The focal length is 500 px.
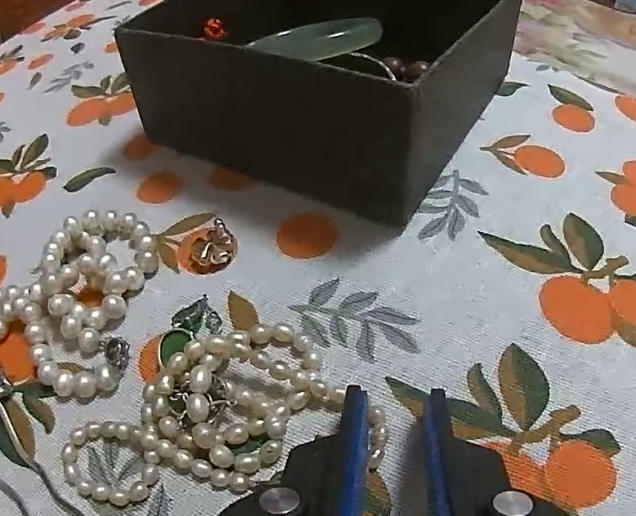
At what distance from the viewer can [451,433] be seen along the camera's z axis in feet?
0.317

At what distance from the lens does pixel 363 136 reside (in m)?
0.147

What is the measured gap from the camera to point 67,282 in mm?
158

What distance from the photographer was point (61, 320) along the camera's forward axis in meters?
0.149

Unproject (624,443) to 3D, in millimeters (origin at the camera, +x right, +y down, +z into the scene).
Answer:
(83, 51, 113)

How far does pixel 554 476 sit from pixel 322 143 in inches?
4.73

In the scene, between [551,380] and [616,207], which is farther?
[616,207]

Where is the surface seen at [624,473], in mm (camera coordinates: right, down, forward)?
(80, 58, 107)

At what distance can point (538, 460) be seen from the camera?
0.114 meters

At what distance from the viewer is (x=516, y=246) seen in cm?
16.2

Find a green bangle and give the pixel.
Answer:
(320,38)

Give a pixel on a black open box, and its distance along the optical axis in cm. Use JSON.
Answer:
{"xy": [317, 91], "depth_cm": 14.4}

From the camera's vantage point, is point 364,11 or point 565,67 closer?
point 364,11

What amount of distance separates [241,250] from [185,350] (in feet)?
0.137

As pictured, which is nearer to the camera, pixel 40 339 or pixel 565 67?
pixel 40 339

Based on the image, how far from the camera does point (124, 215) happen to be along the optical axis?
17.8 cm

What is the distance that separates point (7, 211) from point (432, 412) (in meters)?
0.199

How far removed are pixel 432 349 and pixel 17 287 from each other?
14.7 cm

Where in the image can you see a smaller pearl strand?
(226, 408)

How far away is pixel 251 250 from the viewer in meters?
0.170
